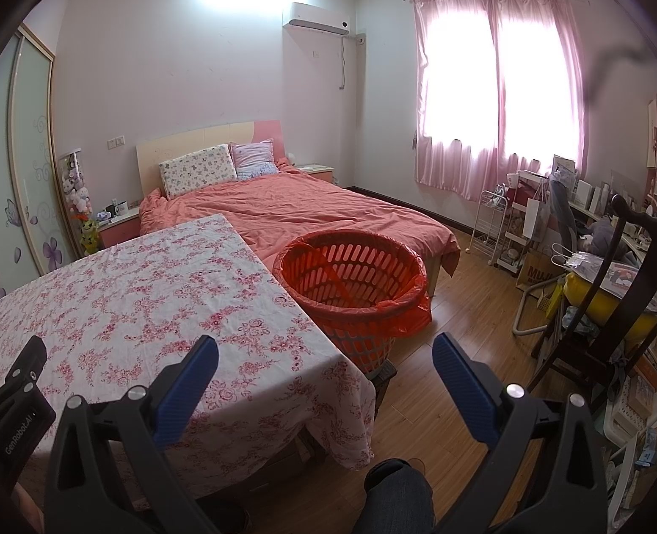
- the depth at the point at x=478, y=246, in cm? Just the number.
= 211
- Distance of the point at x=280, y=104 from the lens, in cm? Just the number.
= 240
- If I'm looking through this camera, how far away is the point at x=300, y=175, in cm? Just the number.
= 226
- How far is the point at x=263, y=124 from where the picture was taken, in cm? Just the number.
= 235
- From the camera, how far is the point at x=302, y=106, in cm? Just the number.
= 257
- Report the depth value at the point at x=415, y=75. (Unit: cm) Just the number.
= 218
- How far is the point at x=150, y=102 from me, looking through this camera, in cm? Just the number.
= 160
